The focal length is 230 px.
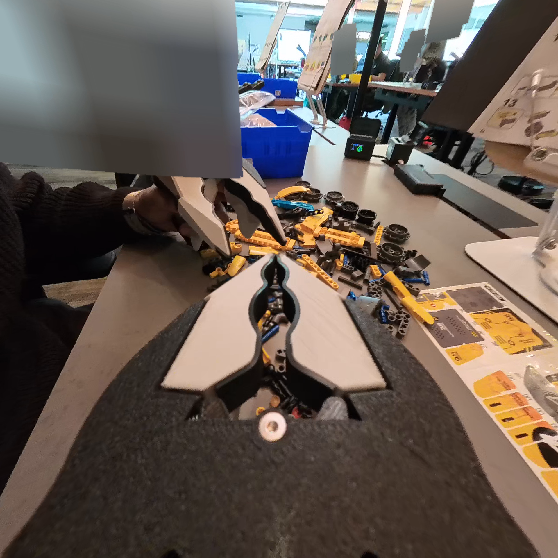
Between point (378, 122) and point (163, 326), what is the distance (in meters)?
0.727

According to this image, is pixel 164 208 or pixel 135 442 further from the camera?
pixel 164 208

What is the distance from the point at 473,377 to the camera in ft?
0.679

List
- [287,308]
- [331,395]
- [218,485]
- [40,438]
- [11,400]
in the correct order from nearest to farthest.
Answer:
[218,485] < [331,395] < [287,308] < [40,438] < [11,400]

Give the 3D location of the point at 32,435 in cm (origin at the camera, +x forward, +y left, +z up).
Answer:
(16.4, 17.2, -10.9)

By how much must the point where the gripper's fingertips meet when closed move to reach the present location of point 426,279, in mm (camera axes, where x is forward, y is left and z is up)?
(141, -185, -15)

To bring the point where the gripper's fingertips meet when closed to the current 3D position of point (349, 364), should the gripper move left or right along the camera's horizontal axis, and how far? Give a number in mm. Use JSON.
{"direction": "right", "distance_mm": 21}

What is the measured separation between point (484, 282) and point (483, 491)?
1.119ft

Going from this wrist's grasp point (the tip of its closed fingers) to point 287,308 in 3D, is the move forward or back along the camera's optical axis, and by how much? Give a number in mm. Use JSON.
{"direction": "back", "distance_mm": 46}

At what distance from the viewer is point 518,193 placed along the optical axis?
2.420m

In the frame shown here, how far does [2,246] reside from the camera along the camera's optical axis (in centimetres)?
20.6

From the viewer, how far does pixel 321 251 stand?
31.7 centimetres

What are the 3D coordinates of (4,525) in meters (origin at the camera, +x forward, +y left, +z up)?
(0.133, 0.156, -0.140)

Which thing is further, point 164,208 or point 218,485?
point 164,208

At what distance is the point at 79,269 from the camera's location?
38.0cm

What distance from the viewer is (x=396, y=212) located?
43.5 cm

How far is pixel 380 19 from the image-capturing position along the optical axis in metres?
1.188

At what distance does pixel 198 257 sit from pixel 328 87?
4.790 m

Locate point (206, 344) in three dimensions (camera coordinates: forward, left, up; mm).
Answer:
(77, 24, -21)

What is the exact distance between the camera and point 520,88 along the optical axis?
253 mm

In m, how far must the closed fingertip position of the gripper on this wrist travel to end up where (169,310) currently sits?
0.158

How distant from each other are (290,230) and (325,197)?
137mm

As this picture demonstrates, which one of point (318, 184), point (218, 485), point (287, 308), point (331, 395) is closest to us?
point (218, 485)

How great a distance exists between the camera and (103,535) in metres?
0.038

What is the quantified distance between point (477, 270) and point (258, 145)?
43.0cm

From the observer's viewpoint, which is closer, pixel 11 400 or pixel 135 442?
pixel 135 442
